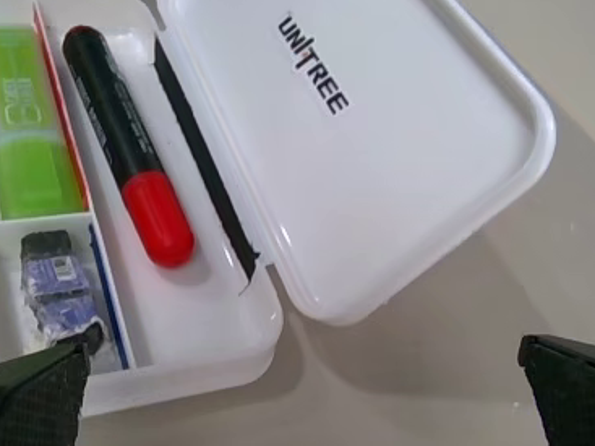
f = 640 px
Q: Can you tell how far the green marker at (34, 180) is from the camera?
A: 8.0 inches
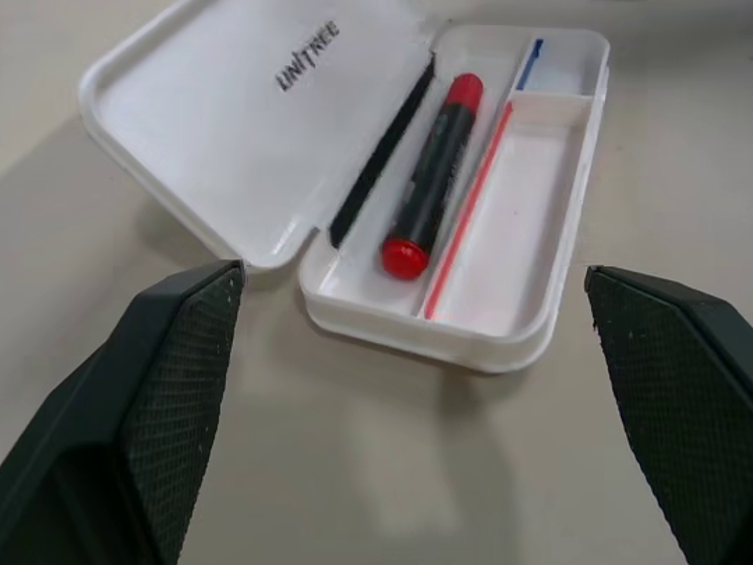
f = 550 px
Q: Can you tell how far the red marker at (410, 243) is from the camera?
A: 7.8 inches
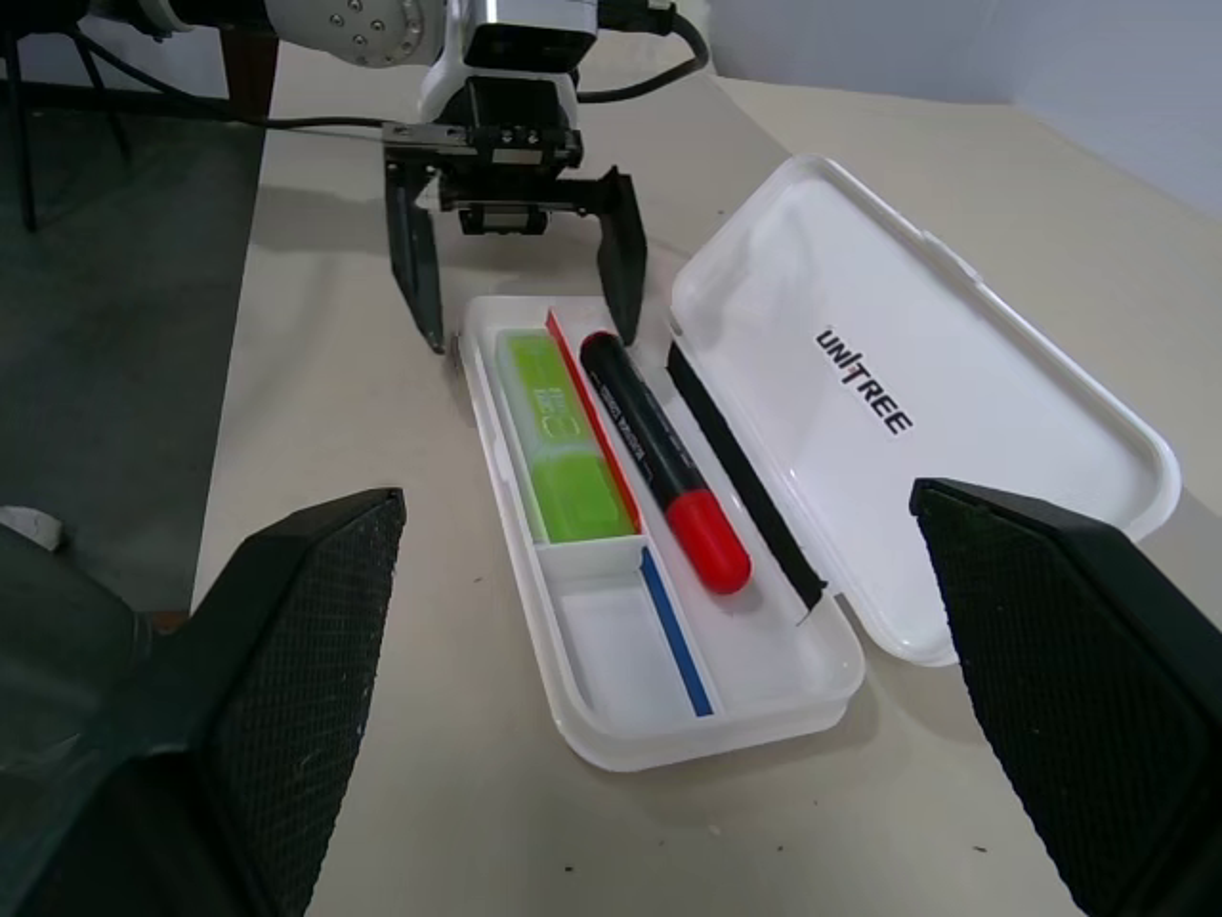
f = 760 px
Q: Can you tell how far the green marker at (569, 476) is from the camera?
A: 9.4 inches
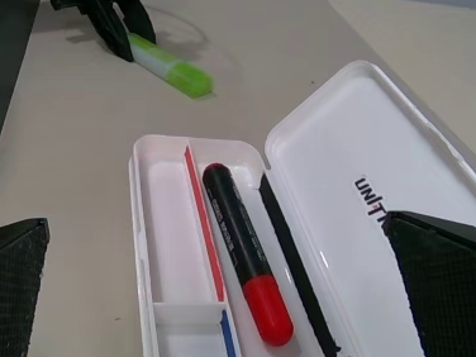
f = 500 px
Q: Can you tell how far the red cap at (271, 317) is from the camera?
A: 9.1 inches
